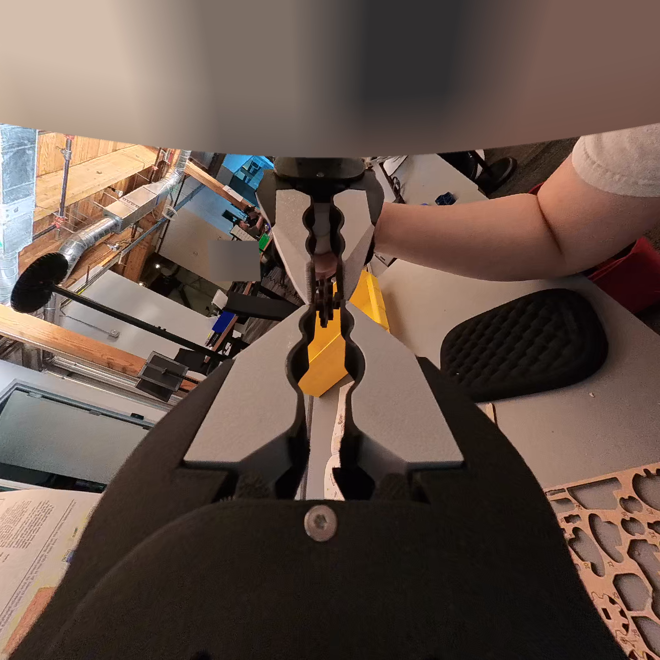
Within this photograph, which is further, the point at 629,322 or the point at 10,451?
the point at 10,451

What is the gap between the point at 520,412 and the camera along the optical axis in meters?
0.32

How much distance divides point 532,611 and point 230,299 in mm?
1562

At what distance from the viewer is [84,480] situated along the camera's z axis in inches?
144.28

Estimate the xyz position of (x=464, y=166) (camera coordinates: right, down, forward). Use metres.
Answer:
(0.852, -1.038, 1.758)

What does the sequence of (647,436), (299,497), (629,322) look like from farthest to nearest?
(299,497)
(629,322)
(647,436)

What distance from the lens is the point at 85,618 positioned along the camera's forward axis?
0.132ft

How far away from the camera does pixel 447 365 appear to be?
0.41m

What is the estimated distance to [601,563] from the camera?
0.22 metres

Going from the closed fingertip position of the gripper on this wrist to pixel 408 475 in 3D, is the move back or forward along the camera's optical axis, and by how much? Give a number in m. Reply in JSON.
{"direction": "back", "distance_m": 0.090}

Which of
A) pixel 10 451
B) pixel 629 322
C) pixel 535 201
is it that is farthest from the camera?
pixel 10 451

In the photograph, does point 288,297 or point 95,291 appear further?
point 95,291

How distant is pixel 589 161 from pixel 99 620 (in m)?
0.38

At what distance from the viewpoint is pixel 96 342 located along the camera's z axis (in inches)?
104.61

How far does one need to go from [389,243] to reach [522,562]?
1.019ft

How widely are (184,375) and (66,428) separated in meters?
2.45

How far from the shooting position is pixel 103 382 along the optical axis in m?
4.11

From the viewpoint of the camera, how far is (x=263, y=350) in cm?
9.9

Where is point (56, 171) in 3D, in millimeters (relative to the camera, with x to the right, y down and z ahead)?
(-3610, -2090, 3655)

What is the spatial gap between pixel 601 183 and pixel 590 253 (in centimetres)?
8.2

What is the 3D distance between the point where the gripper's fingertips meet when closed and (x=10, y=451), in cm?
510.5

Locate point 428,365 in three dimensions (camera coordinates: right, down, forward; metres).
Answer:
(0.033, 0.012, 0.092)

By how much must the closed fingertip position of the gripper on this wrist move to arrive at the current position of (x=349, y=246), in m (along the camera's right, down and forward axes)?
(0.013, -0.036, 0.015)

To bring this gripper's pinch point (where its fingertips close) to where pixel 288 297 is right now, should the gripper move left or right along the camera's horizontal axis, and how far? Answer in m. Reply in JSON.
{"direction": "left", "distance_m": 0.662}

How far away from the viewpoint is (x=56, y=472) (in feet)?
11.39

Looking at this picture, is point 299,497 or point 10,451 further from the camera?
point 10,451

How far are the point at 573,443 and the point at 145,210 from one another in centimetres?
600.7
